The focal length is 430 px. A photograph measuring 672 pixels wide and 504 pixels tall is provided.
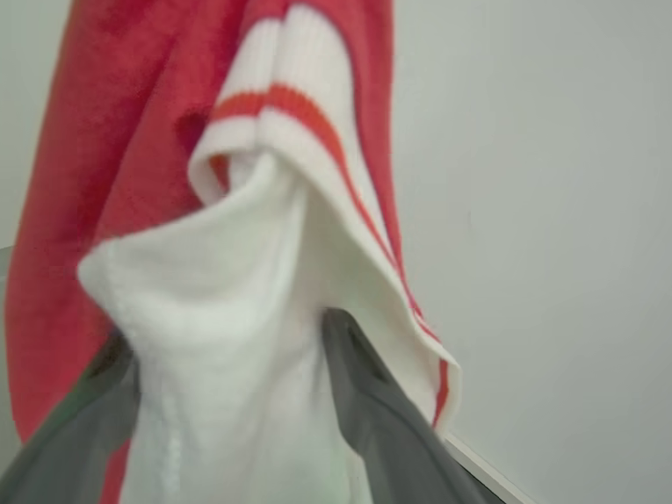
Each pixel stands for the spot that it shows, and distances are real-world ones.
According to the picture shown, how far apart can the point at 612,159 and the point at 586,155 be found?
2.0cm

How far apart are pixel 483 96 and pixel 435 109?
43 mm

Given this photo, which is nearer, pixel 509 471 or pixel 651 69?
pixel 651 69

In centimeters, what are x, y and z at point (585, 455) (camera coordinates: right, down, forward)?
(24.6, 20.4, 45.9)

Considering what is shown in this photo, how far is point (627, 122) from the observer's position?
0.411m

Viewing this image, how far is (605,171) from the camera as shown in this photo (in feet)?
1.395

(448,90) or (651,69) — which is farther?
(448,90)

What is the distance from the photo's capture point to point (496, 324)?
1.595 ft

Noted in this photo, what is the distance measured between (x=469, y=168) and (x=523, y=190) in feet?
0.177

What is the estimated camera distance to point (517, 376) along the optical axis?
48.4 centimetres

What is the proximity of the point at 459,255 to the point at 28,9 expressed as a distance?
1.928ft

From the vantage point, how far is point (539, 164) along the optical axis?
17.66 inches

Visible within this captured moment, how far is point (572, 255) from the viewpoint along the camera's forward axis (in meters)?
0.452

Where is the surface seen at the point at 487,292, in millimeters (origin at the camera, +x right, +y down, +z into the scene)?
(154, 44, 483)

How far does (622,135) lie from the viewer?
1.361ft

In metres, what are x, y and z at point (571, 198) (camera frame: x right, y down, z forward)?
(0.210, -0.046, 0.442)

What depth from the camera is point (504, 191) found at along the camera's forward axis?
46.4cm

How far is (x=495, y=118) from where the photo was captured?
456 millimetres

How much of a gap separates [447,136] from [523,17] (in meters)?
0.114

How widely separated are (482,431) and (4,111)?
71.7 cm
